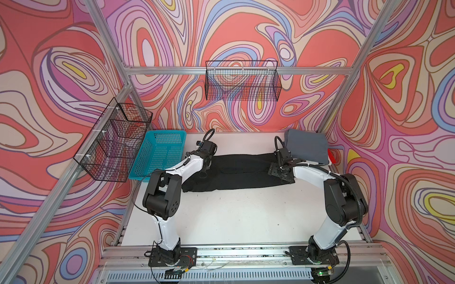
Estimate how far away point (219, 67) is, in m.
0.94
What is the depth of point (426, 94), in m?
0.59
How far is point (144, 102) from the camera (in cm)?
108.2
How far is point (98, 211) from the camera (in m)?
0.74
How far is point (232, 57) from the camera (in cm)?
90.9
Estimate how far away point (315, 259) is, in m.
0.67
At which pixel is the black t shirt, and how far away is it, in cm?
(229, 170), 102.2 cm
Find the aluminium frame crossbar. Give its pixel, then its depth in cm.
(128, 70), 91.1 cm
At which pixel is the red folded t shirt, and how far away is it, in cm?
(333, 159), 105.5 cm
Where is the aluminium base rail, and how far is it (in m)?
(111, 257), 0.758 m
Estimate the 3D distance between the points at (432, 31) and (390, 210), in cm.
66.7
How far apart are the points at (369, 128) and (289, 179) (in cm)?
44.5
